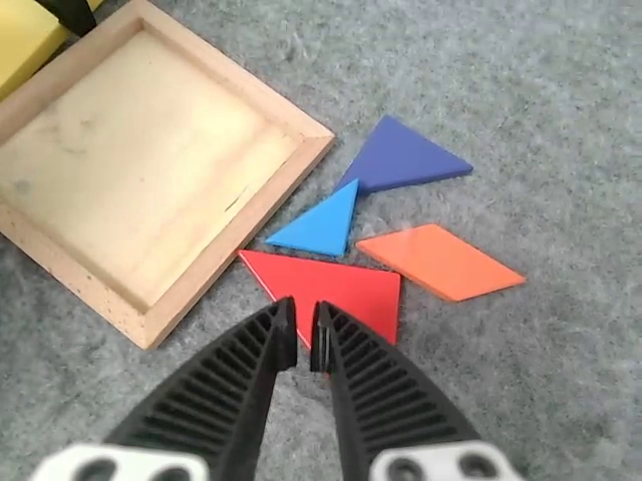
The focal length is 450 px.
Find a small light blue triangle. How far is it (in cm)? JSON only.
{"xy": [319, 230], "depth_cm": 19.0}
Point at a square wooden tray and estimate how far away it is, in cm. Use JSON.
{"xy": [150, 154], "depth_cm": 20.4}
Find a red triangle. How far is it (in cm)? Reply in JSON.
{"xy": [366, 293], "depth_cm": 18.6}
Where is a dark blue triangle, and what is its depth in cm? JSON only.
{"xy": [395, 157], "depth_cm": 20.8}
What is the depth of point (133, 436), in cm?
8.0
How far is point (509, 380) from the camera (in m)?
0.188
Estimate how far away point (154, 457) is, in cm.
7.2
